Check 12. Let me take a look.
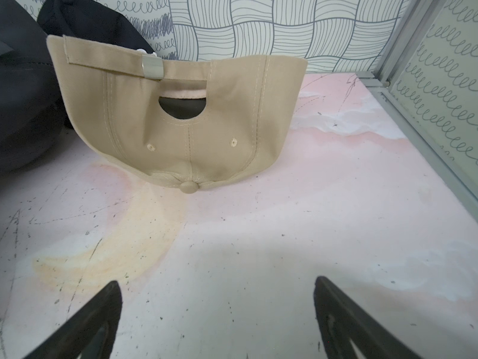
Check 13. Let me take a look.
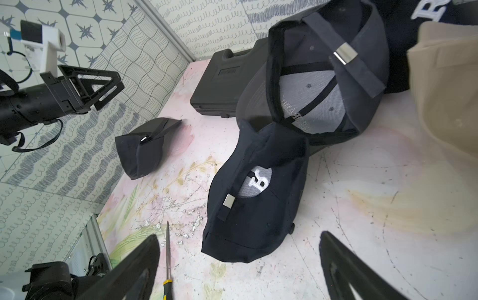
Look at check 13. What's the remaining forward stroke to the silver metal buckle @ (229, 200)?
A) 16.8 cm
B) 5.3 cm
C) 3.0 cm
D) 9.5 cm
A
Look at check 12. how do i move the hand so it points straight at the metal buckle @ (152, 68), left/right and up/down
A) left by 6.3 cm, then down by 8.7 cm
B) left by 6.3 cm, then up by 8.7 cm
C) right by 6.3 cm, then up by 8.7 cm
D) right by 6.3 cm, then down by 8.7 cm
B
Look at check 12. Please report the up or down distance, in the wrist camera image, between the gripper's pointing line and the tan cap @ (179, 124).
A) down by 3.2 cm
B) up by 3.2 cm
B
